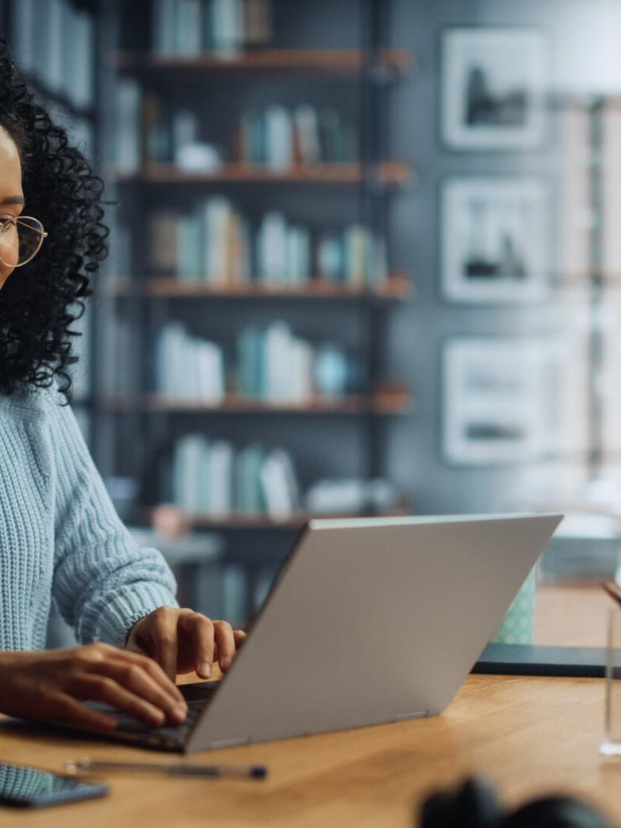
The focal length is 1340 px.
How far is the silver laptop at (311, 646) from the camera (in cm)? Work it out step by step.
Endpoints: (116, 735), (560, 518)
Physical size: about 38.3 cm
Apparent size = sqrt((560 - 116)^2 + (735 - 518)^2) = 494 px
Distance = focal length * physical size / apparent size = 1340 * 38.3 / 494 = 103.9 cm
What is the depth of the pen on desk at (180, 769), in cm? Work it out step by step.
Endpoints: (66, 767), (269, 772)
Physical size: about 14.5 cm
Apparent size = sqrt((269 - 66)^2 + (772 - 767)^2) = 203 px
Distance = focal length * physical size / apparent size = 1340 * 14.5 / 203 = 95.7 cm
